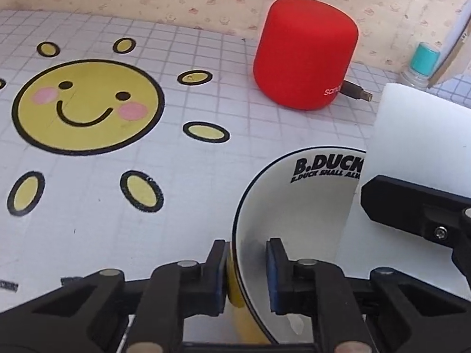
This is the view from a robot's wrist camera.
When handing tools across in bottom-to-top image order, which of the red cylindrical speaker or the sponge passes over last? Answer: The red cylindrical speaker.
If a sheet slid horizontally across the camera's lens and covered the red cylindrical speaker before the sponge, which side did it come in from, right or left? Answer: Left.
Would pulling the sponge to the left bring it closer to the centre of the photo? Answer: Yes.
If a torch held at the camera lights two identical objects, which ends up lit more weakly, the sponge or the red cylindrical speaker? Answer: The red cylindrical speaker.
When painting this scene from back to front, would the red cylindrical speaker be painted after the sponge? Answer: No.
